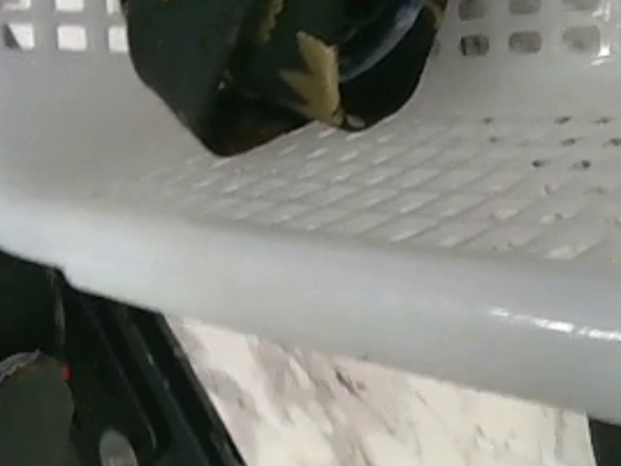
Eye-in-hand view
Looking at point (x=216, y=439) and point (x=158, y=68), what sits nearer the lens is point (x=158, y=68).
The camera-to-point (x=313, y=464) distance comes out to 33.8 cm.
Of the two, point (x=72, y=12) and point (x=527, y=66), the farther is point (x=72, y=12).
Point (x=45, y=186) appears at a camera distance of 25.8 cm.
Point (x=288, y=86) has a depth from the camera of 21.2 cm.
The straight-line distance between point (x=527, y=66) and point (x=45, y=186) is 13.6 cm.
